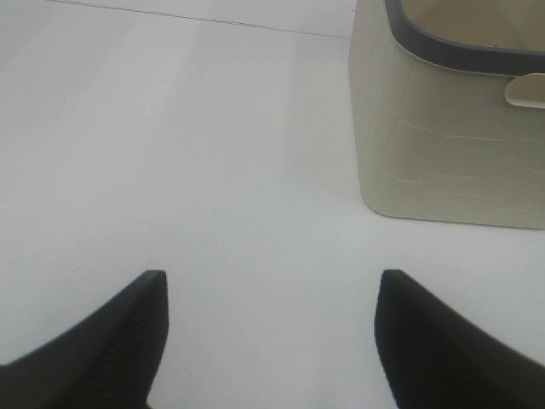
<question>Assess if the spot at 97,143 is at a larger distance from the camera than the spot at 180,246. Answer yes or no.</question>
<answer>Yes</answer>
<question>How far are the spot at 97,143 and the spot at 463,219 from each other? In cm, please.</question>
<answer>The distance separating the spot at 97,143 and the spot at 463,219 is roughly 40.9 cm.</answer>
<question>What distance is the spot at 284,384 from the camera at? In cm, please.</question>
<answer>Along the camera's viewing axis, the spot at 284,384 is 33.4 cm out.</answer>
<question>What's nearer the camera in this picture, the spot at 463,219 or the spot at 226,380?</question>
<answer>Of the spot at 463,219 and the spot at 226,380, the shallower in depth is the spot at 226,380.</answer>
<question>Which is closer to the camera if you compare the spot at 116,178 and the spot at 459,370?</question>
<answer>Between the spot at 116,178 and the spot at 459,370, the one that comes first in depth is the spot at 459,370.</answer>
